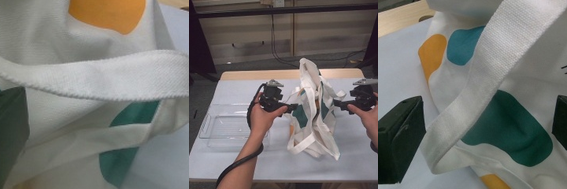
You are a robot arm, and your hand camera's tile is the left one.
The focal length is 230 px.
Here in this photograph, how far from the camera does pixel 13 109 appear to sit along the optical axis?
3.19 inches

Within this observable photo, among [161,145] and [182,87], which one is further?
[161,145]

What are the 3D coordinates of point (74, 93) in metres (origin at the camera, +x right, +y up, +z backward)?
(-0.006, 0.000, -0.073)

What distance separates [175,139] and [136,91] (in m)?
0.164

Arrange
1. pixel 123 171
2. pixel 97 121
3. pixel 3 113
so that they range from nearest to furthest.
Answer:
1. pixel 3 113
2. pixel 97 121
3. pixel 123 171

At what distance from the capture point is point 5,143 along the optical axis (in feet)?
0.253

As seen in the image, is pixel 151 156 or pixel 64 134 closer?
pixel 64 134

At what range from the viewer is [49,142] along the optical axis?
184 mm

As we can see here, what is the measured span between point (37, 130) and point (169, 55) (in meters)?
0.092

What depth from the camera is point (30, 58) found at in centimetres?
14.1

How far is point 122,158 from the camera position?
8.16 inches

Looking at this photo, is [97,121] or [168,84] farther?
[97,121]

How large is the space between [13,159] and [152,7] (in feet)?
0.510

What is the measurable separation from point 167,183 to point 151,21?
0.452 ft

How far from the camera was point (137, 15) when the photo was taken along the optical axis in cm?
17.7

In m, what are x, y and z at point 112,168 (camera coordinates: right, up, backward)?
(0.015, -0.064, -0.203)

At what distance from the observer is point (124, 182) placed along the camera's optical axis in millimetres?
208

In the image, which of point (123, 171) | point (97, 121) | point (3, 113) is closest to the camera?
point (3, 113)

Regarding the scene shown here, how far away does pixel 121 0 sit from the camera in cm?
18.3

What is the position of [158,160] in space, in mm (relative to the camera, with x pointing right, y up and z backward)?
(59, -61, -213)

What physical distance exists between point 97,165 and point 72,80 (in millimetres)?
146

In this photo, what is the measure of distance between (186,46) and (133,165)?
0.539 ft

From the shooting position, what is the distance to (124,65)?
0.082 meters
